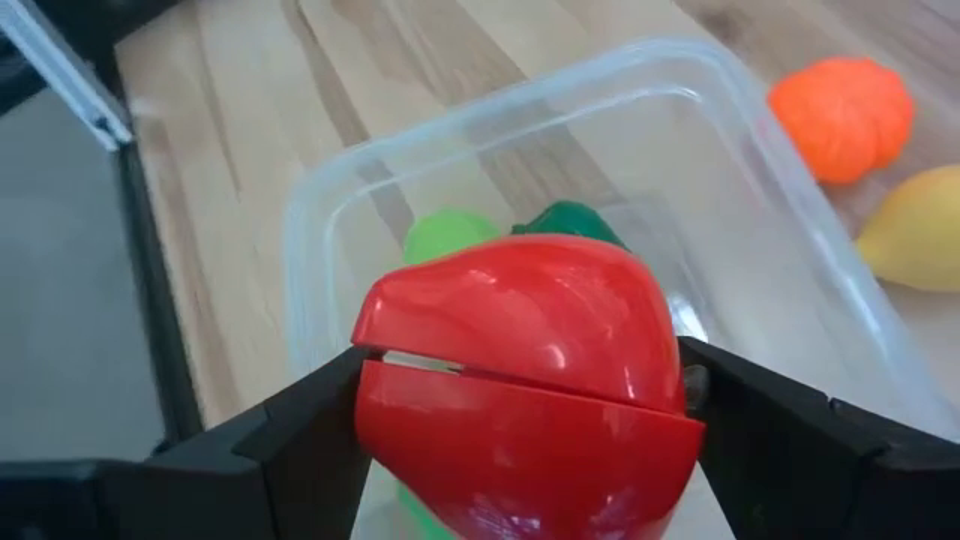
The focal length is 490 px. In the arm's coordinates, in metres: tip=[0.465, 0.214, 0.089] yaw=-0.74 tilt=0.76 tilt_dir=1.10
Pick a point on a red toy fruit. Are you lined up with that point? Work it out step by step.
Red toy fruit: at (516, 374)
Spot straight below the gripper: (528, 356)
Error right in the image ≈ 0.004 m
Error up in the image ≈ -0.010 m
Image right, in the arm's axes = (cos(yaw), sin(yaw)) = (cos(-0.74), sin(-0.74)) = (0.738, -0.674)
Image up, in the arm's axes = (-sin(yaw), cos(yaw)) = (0.674, 0.738)
Move = error right × image right + error up × image up = 0.004 × (0.738, -0.674) + (-0.010) × (0.674, 0.738) = (-0.004, -0.010) m
Target = tip + move = (0.465, 0.214) + (-0.004, -0.010) = (0.461, 0.204) m
Distance to move = √((-0.004)² + (-0.010)²) = 0.011 m
Lined up (within 0.02 m)? 0.011 < 0.02, so yes
